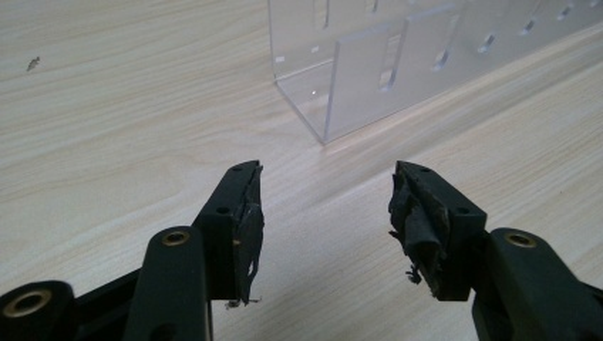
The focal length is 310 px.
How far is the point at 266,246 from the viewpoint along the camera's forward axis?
6.31 inches

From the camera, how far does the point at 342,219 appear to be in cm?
17.0

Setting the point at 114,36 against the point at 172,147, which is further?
the point at 114,36

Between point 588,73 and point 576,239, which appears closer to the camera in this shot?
point 576,239

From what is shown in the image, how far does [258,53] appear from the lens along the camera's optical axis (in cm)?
25.0

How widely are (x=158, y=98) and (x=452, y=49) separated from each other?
0.198 meters

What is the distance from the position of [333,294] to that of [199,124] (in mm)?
137

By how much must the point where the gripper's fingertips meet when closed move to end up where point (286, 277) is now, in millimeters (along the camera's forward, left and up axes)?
(38, 17, -45)

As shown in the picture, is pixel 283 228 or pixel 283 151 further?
pixel 283 151

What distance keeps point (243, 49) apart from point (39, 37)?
17.3 cm

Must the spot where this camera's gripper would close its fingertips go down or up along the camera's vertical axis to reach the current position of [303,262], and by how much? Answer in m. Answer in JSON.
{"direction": "down", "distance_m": 0.039}

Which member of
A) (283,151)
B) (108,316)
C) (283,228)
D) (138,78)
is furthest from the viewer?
(138,78)

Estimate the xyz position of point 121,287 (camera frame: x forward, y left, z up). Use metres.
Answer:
(0.065, 0.038, -0.025)

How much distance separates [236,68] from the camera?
23.9 centimetres

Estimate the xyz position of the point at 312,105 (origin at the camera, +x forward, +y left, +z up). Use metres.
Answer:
(0.216, -0.007, 0.046)

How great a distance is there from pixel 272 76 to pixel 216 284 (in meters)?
0.188

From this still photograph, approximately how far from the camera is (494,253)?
0.216ft

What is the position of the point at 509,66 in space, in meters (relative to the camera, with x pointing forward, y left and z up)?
(0.247, -0.168, 0.085)

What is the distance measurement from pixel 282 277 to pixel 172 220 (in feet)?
0.221

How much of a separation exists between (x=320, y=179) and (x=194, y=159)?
0.079m

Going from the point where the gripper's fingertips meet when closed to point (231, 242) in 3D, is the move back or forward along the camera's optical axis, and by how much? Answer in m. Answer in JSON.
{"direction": "back", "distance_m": 0.042}

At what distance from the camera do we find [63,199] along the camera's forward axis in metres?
0.173

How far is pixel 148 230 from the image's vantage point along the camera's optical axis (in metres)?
0.164

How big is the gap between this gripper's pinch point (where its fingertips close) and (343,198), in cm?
6.6

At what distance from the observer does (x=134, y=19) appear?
0.275 meters

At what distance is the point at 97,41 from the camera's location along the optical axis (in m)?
0.255

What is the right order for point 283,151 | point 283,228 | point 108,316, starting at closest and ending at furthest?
point 108,316 → point 283,228 → point 283,151
